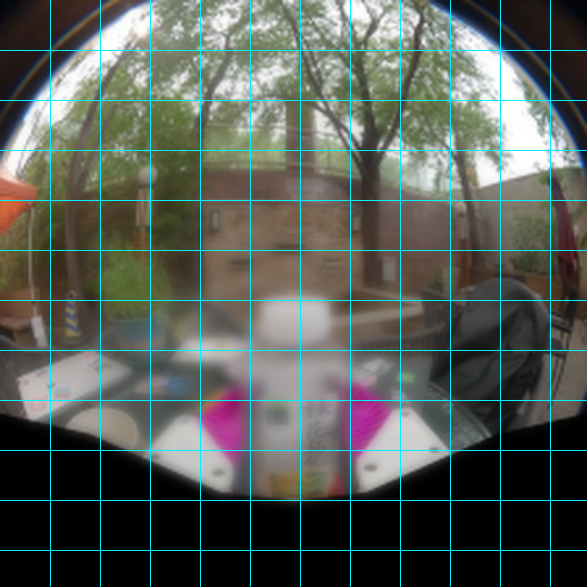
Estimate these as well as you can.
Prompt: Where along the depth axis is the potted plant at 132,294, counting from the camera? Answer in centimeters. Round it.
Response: ~44 cm

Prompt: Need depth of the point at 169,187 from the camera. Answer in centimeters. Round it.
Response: ~230 cm

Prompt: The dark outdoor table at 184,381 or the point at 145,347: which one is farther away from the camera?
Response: the point at 145,347

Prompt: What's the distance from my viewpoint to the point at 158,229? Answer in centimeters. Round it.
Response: ~234 cm

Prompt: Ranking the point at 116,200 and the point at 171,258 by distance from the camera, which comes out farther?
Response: the point at 171,258

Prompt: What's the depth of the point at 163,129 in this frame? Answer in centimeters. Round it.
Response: ~209 cm

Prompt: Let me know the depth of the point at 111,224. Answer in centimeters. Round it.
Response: ~215 cm

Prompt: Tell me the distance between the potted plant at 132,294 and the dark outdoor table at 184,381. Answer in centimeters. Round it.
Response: ~25 cm

